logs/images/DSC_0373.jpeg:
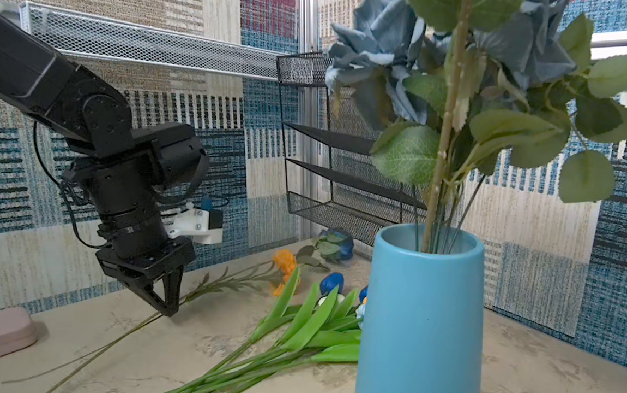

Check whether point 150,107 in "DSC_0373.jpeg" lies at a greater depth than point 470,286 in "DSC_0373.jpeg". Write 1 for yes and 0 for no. 1
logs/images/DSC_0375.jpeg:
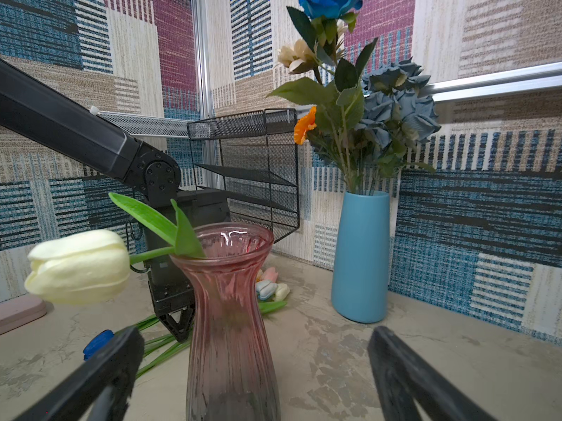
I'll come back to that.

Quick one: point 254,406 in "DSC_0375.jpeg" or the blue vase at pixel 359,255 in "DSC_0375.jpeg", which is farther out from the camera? blue vase at pixel 359,255 in "DSC_0375.jpeg"
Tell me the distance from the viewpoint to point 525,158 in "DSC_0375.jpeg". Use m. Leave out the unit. 0.437
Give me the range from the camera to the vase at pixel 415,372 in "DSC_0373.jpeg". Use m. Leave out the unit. 0.210
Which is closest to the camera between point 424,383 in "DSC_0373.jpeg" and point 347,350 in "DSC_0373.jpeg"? point 424,383 in "DSC_0373.jpeg"
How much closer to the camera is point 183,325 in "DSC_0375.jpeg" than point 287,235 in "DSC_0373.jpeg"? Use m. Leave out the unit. 0.585
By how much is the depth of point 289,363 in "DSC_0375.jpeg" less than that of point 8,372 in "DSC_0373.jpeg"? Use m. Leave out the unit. 0.129
